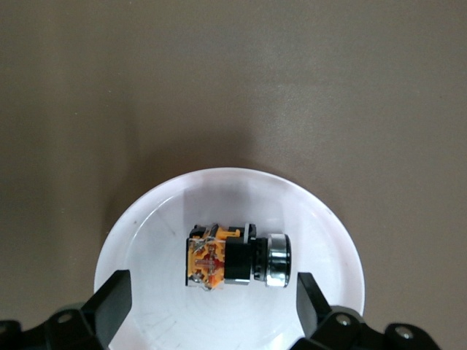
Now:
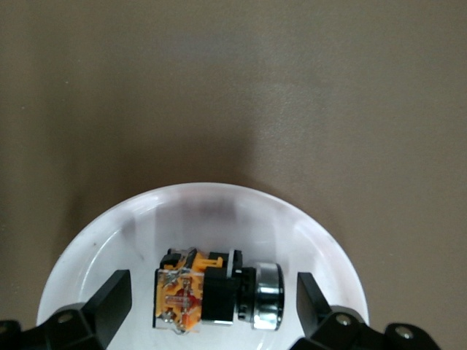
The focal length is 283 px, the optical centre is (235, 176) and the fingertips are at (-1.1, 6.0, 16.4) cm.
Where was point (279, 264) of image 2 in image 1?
[287, 234]
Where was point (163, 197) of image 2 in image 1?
[188, 182]
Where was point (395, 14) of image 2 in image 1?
[379, 21]
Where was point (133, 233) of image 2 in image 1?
[165, 212]
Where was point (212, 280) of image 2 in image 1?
[232, 245]
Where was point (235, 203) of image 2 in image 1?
[248, 184]
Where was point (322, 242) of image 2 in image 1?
[323, 216]
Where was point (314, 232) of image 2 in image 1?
[316, 208]
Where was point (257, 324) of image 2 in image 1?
[270, 282]
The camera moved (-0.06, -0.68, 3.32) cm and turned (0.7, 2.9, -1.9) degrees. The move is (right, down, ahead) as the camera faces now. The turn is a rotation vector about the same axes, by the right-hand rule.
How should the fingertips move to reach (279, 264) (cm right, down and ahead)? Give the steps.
In image 1: (287, 234)
Lens distortion: small
Corrected for the turn = (287, 234) rotated by (-0.7, -2.9, 1.9) degrees = (270, 239)
Parallax in y = 239 - 264 = -25 px
Pixels from centre = 239 - 176 = 63 px
Depth = (focal length · move down - pixels from centre · move ahead) / parallax = (283 · (-0.68) - 63 · 3.32) / (-25) = (-192.44 - 209.16) / (-25) = -401.6 / (-25) = 16.1 cm
Right of the camera = (x - centre x) · depth / focal length = (279 - 235) · 16.1 / 283 = 2.5 cm
Down from the camera = (y - centre y) · depth / focal length = (264 - 176) · 16.1 / 283 = 5.0 cm
From the fingertips = (right, down, depth) - fingertips = (2.5, 5.0, 16.1) - (-1.1, 6.0, 16.4) = (3.6, -1.0, -0.3) cm
Is that point where the fingertips would close? maybe
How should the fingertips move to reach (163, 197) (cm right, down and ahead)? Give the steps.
In image 1: (188, 182)
Lens distortion: small, but the point shifts too little to triangulate reliably
Depth by eye ≈ 15.2 cm
Right of the camera = (x - centre x) · depth / focal length = (163 - 235) · 15.2 / 283 = -3.9 cm
Down from the camera = (y - centre y) · depth / focal length = (197 - 176) · 15.2 / 283 = 1.1 cm
From the fingertips = (right, down, depth) - fingertips = (-3.9, 1.1, 15.2) - (-1.1, 6.0, 16.4) = (-2.8, -4.9, -1.2) cm
Is that point where the fingertips would close? no
